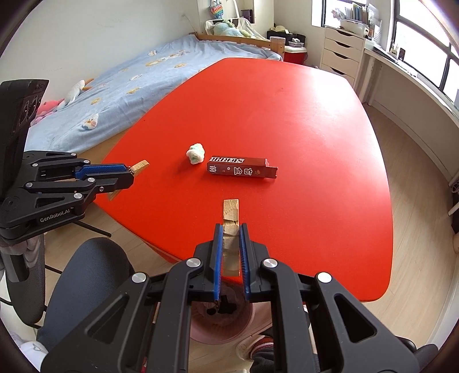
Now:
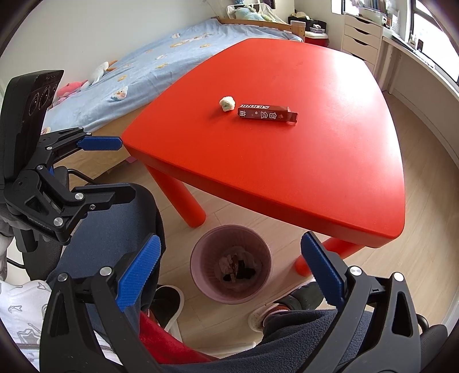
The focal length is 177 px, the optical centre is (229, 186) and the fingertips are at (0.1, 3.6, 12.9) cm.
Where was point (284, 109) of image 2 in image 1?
[262, 163]
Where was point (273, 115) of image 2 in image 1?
[248, 171]
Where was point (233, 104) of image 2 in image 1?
[202, 155]
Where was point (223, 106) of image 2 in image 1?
[190, 158]
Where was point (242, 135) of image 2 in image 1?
[212, 199]
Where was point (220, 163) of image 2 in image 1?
[188, 237]
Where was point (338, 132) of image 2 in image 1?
[323, 188]
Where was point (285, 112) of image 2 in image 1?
[263, 166]
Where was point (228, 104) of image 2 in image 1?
[196, 156]
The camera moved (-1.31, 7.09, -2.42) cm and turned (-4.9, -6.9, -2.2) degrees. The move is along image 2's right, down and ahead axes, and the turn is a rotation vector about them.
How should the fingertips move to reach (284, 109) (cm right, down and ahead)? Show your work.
In image 1: (262, 163)
Lens distortion: too large to triangulate
Depth ≈ 24.4 cm
Right of the camera ≈ 8.5 cm
Down from the camera ≈ -11.7 cm
Offset = (right, down, depth) - fingertips = (8.5, -11.7, 24.4) - (0.1, 3.6, 12.9) = (8.4, -15.3, 11.5) cm
Between the fingers? no
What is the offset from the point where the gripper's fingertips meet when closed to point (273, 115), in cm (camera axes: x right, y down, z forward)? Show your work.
In image 1: (248, 171)
Lens distortion: too large to triangulate
Depth ≈ 25.1 cm
Right of the camera ≈ 6.7 cm
Down from the camera ≈ -10.8 cm
Offset = (right, down, depth) - fingertips = (6.7, -10.8, 25.1) - (0.1, 3.6, 12.9) = (6.6, -14.4, 12.2) cm
Between the fingers? no
